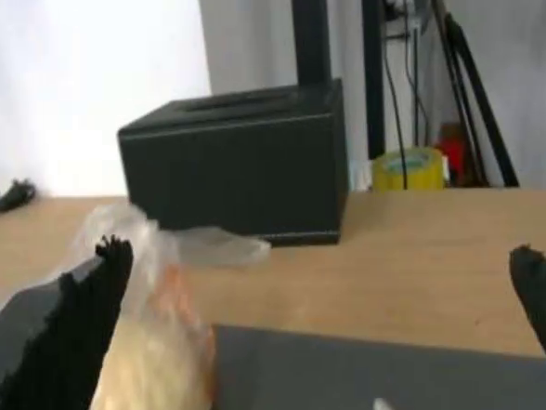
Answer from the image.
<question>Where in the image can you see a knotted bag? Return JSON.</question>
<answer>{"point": [141, 406]}</answer>
